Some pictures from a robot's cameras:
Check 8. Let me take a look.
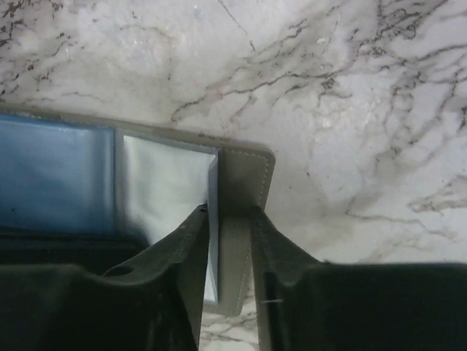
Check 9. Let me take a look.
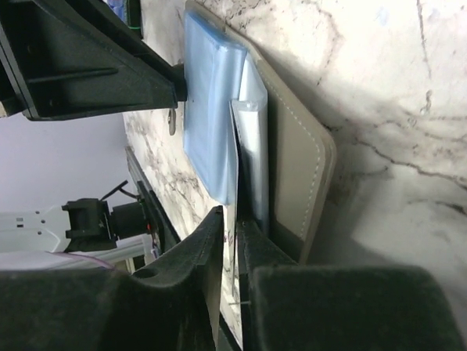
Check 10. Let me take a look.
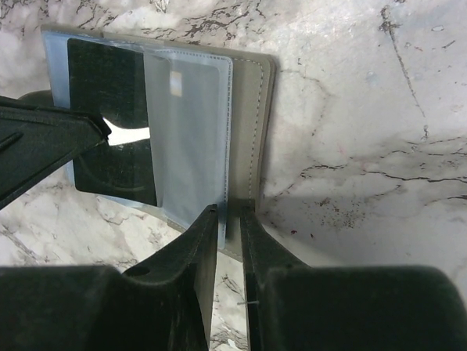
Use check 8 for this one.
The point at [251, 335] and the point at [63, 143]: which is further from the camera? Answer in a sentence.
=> It's the point at [251, 335].
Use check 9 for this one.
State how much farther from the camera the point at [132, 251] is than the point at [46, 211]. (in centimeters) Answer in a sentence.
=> It's 33.7 centimetres farther away.
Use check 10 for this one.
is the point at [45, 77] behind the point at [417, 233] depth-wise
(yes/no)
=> Yes.
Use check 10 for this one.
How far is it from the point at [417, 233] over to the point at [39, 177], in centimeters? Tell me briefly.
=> 18.0 centimetres or so.
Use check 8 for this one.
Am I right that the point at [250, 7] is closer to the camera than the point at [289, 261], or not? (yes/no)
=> No.
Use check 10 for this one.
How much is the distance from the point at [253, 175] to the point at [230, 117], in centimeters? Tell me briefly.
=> approx 2.8 centimetres
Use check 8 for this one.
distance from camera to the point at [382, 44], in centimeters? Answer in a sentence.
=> I'd say 12.5 centimetres.
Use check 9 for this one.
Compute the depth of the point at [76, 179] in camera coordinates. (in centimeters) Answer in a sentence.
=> The camera is 78.4 centimetres from the point at [76, 179].
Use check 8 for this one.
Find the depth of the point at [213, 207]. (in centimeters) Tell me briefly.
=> About 15.9 centimetres from the camera.
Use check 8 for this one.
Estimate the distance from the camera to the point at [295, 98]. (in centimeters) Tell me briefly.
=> Approximately 13.6 centimetres.
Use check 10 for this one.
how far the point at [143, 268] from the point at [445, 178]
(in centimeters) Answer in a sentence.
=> It's about 10.0 centimetres.
